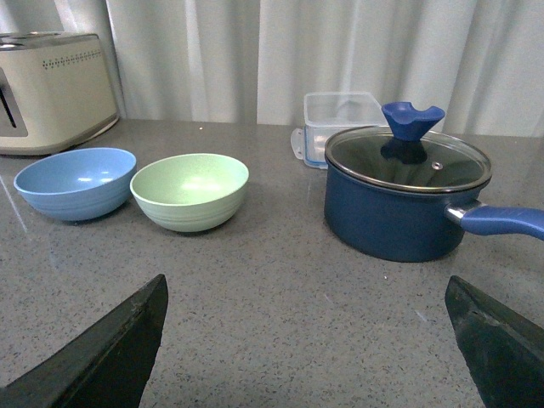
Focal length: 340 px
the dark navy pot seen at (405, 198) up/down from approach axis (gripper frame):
down: 2.9 inches
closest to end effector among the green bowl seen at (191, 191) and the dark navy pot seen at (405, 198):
the dark navy pot
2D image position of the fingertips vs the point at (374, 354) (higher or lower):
higher
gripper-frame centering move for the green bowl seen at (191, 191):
left: 4.5 inches / down: 5.3 inches
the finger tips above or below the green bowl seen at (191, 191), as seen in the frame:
below
